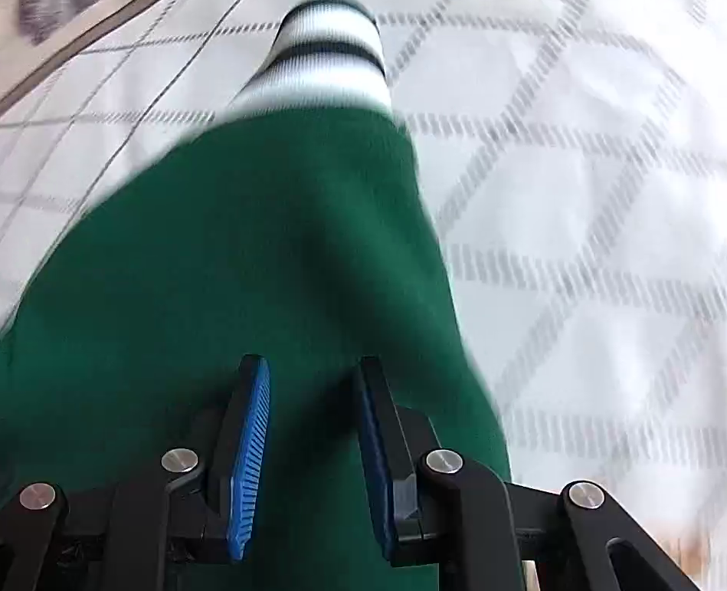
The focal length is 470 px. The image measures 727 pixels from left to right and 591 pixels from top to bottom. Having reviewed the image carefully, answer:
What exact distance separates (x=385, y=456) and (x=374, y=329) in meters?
0.055

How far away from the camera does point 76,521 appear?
0.062m

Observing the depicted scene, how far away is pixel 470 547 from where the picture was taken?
0.061 metres

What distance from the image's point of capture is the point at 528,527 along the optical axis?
0.070 meters

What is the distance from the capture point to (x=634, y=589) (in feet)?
0.176

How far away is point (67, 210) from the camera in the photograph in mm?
254

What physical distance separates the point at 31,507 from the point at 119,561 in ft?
0.074

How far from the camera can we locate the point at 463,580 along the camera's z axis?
0.055m

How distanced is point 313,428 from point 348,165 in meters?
0.087

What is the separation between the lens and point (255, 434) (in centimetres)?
9.2

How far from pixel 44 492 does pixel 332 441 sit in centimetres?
7.7

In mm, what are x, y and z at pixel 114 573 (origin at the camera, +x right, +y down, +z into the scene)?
(-32, 39, 50)

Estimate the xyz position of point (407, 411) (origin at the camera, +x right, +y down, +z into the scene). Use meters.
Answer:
(0.010, 0.025, 0.099)

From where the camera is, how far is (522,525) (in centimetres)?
7.1

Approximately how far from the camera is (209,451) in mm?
82

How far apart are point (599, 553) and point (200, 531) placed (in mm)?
62

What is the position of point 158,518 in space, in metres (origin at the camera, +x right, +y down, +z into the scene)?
(-0.030, 0.035, 0.062)
